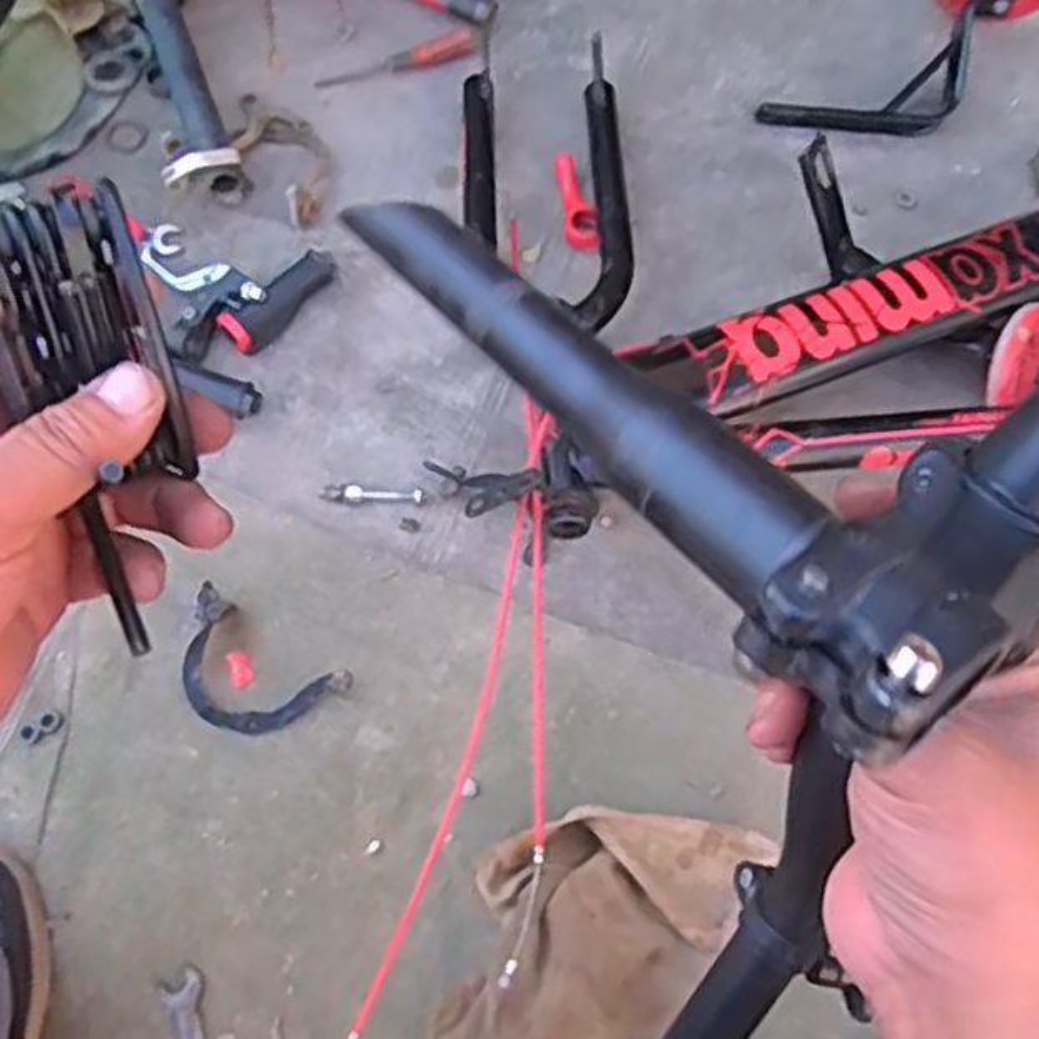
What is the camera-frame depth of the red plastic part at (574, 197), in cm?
89.3
